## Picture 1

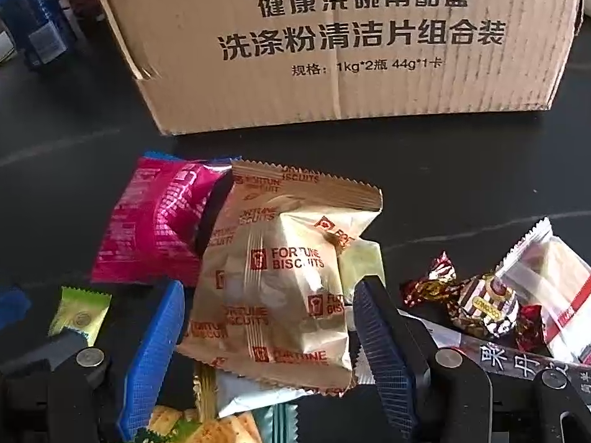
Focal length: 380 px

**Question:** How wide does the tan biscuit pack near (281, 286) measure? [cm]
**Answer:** roughly 5.2 cm

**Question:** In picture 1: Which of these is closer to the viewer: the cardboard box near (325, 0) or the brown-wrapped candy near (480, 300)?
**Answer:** That would be the brown-wrapped candy.

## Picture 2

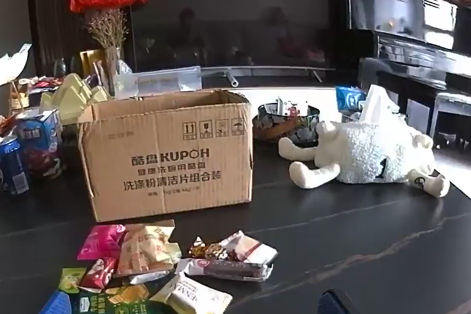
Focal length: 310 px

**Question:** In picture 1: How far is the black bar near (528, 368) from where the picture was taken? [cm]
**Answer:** The camera is 9.6 cm from the black bar near (528, 368).

